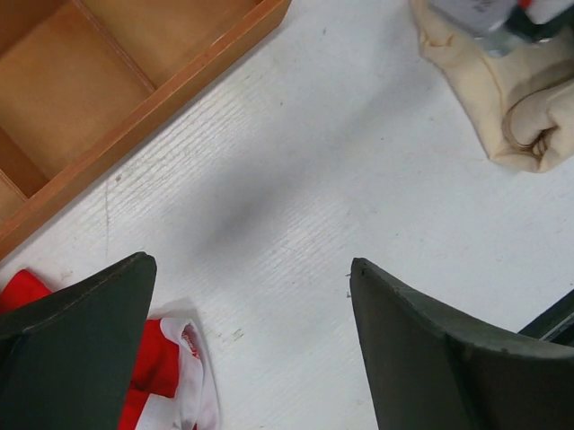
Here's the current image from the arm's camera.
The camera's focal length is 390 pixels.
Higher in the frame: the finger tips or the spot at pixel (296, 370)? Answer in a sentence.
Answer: In the frame, the finger tips appear higher than the spot at pixel (296, 370).
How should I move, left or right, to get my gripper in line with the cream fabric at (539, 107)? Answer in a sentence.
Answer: To bring the tool in line with the cream fabric at (539, 107), nudge it right.
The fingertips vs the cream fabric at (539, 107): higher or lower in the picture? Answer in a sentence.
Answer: In the picture, the fingertips appear lower than the cream fabric at (539, 107).
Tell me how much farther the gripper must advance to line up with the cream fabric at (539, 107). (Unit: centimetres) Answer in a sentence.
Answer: Counting only the direction the gripper points, the cream fabric at (539, 107) is ahead of the jaw tips by 11.8 centimetres.
